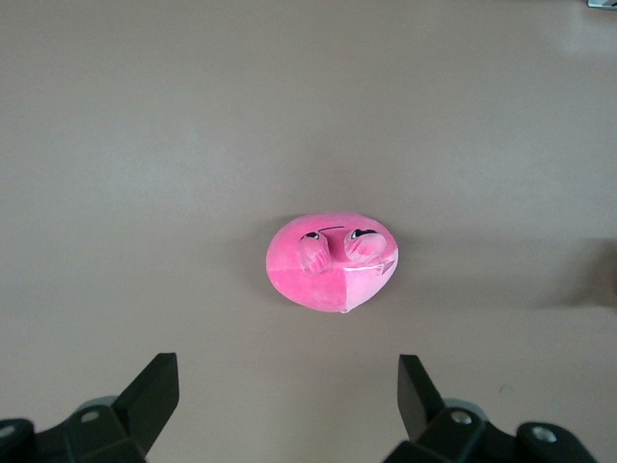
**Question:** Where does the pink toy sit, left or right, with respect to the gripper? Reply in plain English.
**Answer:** Hmm, right.

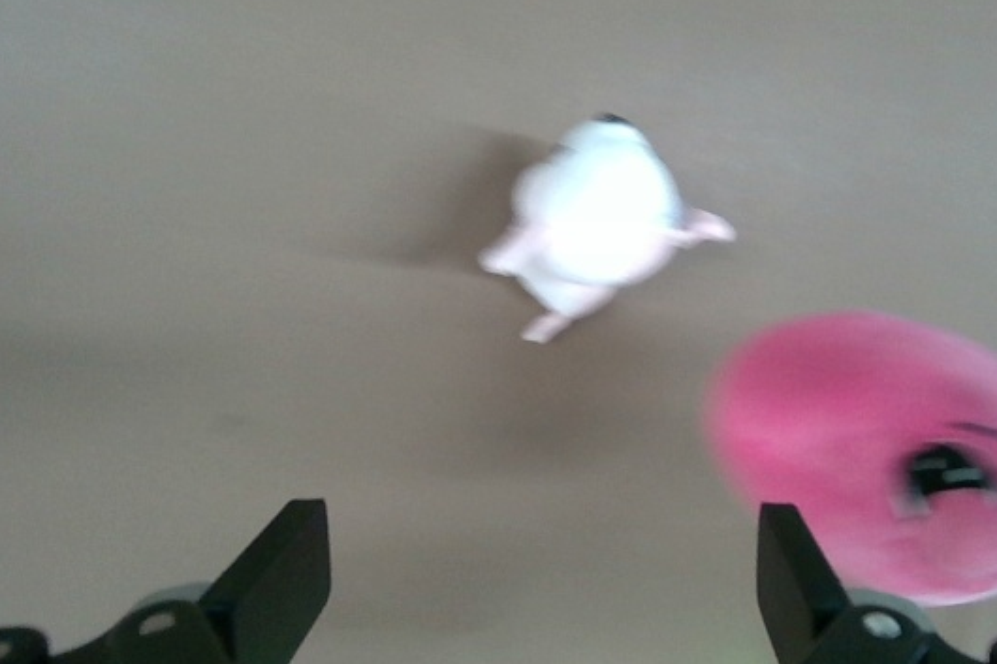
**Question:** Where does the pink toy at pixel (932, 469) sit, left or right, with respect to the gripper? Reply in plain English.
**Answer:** Hmm, right.

